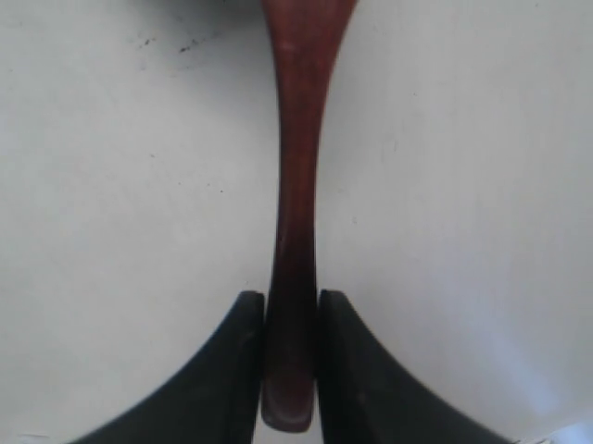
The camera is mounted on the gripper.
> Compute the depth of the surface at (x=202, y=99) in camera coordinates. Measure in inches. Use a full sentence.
Looking through the camera, the surface at (x=202, y=99) is about 7.8 in away.
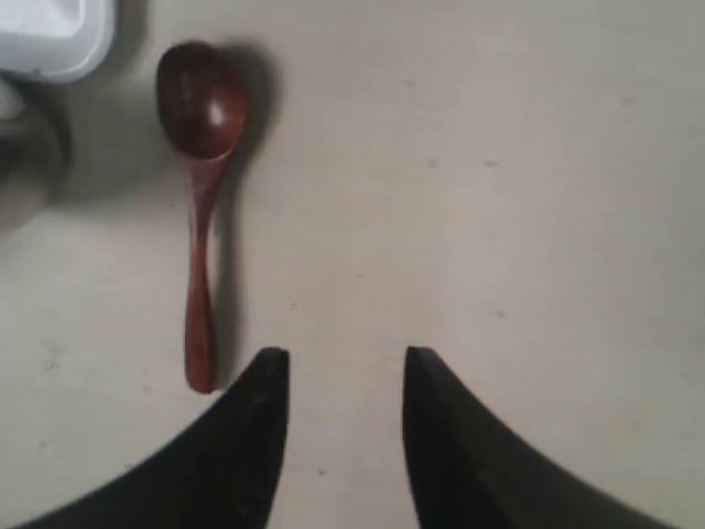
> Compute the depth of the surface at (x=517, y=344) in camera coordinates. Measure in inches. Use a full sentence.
Looking through the camera, the surface at (x=517, y=344) is about 10.3 in away.
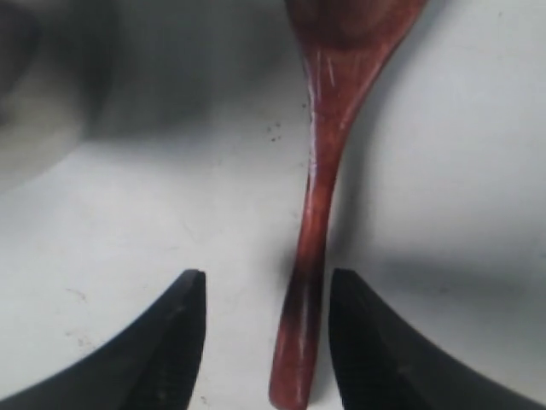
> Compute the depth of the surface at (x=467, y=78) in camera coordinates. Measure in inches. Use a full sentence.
Looking through the camera, the surface at (x=467, y=78) is about 4.5 in away.
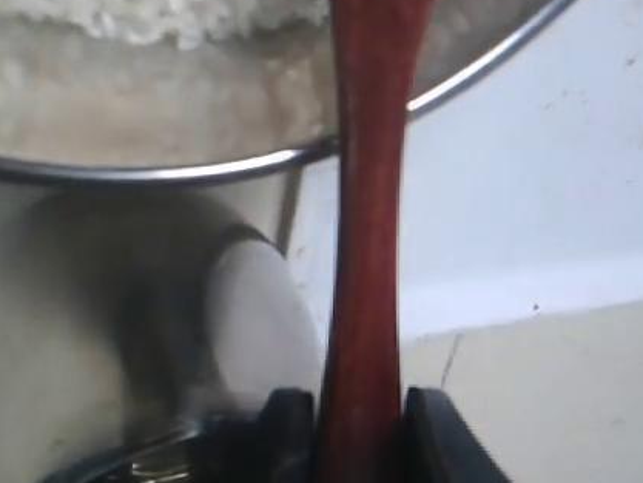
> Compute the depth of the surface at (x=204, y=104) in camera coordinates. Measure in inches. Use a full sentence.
Looking through the camera, the surface at (x=204, y=104) is about 4.4 in away.
